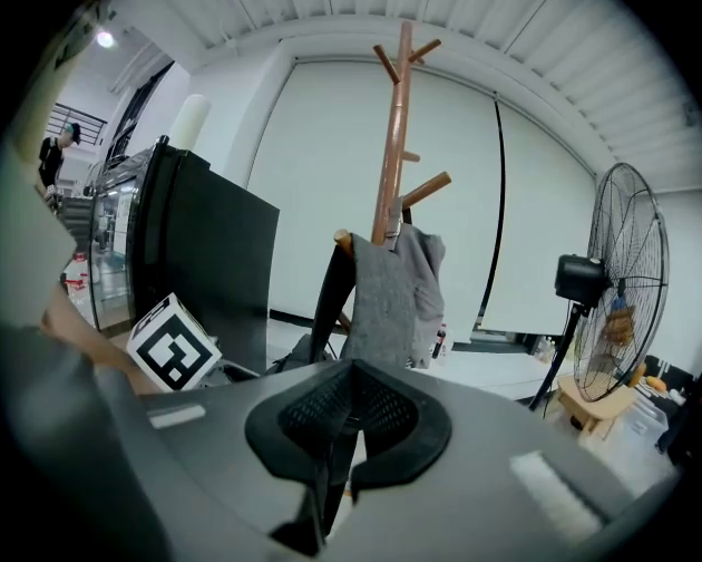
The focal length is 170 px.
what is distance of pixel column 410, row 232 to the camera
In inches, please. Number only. 8.5
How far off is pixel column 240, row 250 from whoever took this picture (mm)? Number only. 345
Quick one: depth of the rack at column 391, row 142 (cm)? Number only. 22.8
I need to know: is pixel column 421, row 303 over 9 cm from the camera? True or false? True
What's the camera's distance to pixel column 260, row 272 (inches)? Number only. 18.0
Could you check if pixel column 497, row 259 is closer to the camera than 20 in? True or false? False
